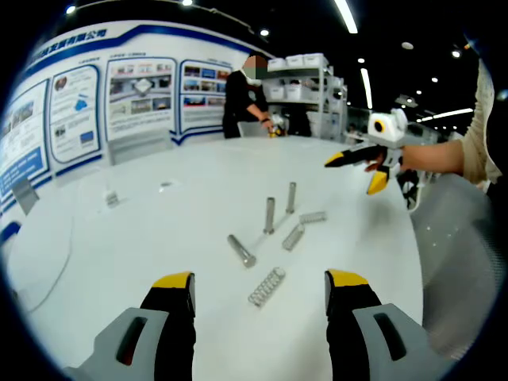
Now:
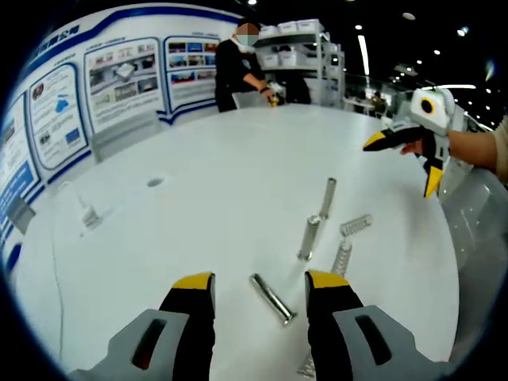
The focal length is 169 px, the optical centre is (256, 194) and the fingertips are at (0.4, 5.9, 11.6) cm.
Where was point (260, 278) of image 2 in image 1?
[234, 237]
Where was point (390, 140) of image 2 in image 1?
[349, 157]
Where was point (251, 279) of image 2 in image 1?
[228, 237]
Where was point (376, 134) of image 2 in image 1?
[337, 154]
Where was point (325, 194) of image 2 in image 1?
[289, 194]
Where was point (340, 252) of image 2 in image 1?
[294, 231]
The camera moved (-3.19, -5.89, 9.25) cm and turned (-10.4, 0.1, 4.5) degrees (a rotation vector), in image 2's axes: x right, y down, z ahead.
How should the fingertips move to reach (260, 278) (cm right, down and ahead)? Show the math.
Same point in image 1: (234, 237)
Lens distortion: too large to triangulate
Depth by eye ≈ 14.8 cm
Right of the camera ≈ 0.4 cm
Down from the camera ≈ 8.1 cm
From the fingertips = (right, down, depth) - fingertips = (0.4, 8.1, 14.8) - (0.4, 5.9, 11.6) = (0.0, 2.2, 3.2) cm
Is that point where the fingertips would close? no
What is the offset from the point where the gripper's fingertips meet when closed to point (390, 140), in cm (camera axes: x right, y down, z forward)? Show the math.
Same point in image 1: (349, 157)
Lens distortion: too large to triangulate
Depth by eye ≈ 19.6 cm
Right of the camera ≈ 21.4 cm
Down from the camera ≈ -8.7 cm
From the fingertips = (right, down, depth) - fingertips = (21.4, -8.7, 19.6) - (0.4, 5.9, 11.6) = (21.0, -14.6, 8.0) cm
Is that point where the fingertips would close? no
